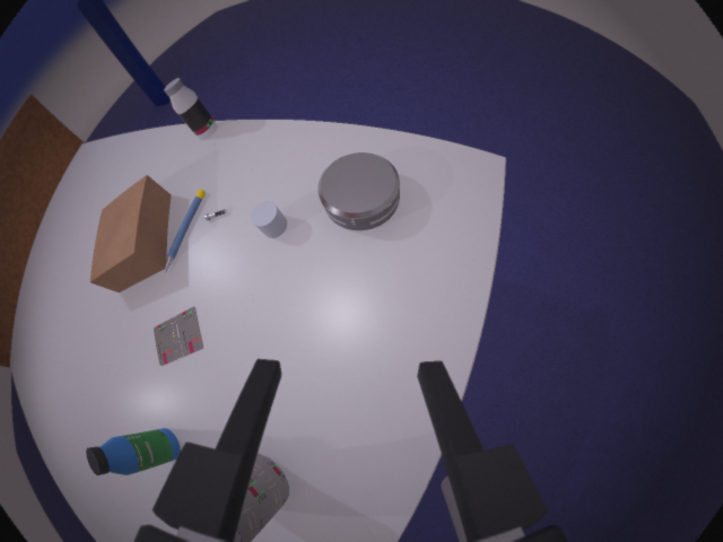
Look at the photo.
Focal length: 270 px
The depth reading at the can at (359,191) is 0.255 m.
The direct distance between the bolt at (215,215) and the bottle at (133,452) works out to 0.305 m.
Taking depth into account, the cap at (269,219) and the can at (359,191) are 0.098 m apart.
